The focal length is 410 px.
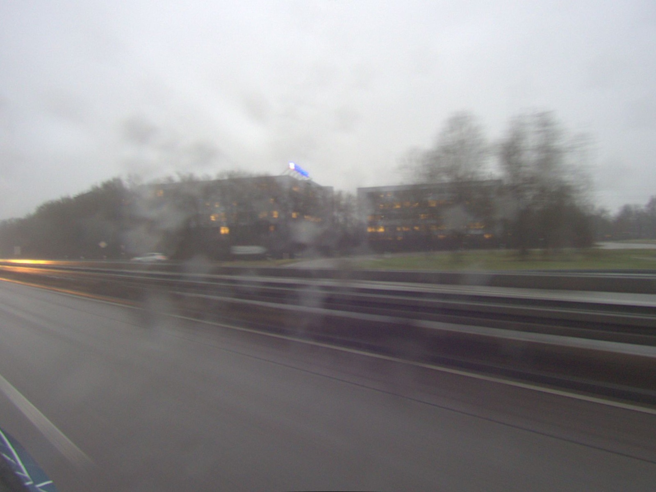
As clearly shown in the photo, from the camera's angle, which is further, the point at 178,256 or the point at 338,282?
the point at 178,256

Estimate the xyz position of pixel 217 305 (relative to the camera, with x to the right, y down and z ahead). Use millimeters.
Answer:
(-3015, 1582, 11289)

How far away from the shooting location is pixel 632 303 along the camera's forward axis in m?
4.97

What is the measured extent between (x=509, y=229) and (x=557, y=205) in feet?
62.2

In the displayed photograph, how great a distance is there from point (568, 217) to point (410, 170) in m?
17.4

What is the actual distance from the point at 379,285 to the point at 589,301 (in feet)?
10.2

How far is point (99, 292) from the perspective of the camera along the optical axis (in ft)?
51.1

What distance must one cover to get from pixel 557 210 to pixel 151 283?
35600 mm

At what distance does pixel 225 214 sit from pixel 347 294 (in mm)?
70415

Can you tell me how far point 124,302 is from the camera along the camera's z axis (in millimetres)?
12714

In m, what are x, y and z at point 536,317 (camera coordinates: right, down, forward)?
(2.65, 0.88, 5.15)

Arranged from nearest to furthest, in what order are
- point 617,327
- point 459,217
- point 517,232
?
point 617,327 → point 459,217 → point 517,232

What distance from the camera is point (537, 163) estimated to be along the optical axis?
3353 centimetres

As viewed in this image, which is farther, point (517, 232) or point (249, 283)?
point (517, 232)

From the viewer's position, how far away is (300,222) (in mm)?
73020

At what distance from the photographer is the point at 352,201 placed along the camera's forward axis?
77.4 metres

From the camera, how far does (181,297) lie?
43.7 feet

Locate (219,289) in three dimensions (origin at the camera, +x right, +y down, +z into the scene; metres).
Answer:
(-2.63, 1.03, 9.96)

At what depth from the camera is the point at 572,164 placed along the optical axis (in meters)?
34.2

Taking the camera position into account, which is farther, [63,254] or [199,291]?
[63,254]

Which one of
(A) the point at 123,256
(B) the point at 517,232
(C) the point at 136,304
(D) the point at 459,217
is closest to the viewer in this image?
(C) the point at 136,304

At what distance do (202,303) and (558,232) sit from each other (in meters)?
35.5

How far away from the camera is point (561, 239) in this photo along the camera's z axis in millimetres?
36724
